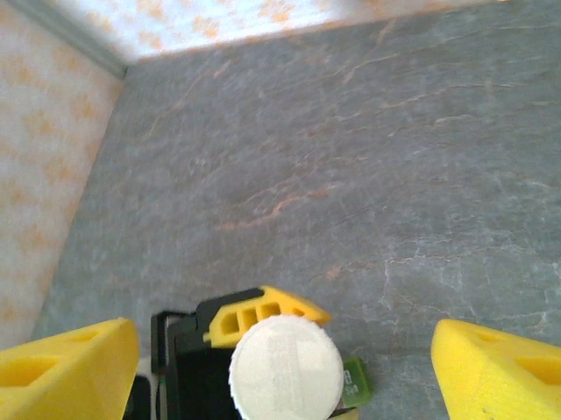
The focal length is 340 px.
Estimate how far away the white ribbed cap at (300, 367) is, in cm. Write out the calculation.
Actual span ≈ 4.1 cm
Endpoints: (230, 367), (342, 367)
Span in the image = 342 − 230 = 112 px
Depth = focal length × actual span / span in the image = 340 × 4.1 / 112 = 12.4 cm
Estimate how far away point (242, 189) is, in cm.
48.6
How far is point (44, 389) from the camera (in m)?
0.06
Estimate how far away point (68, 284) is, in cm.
61.1
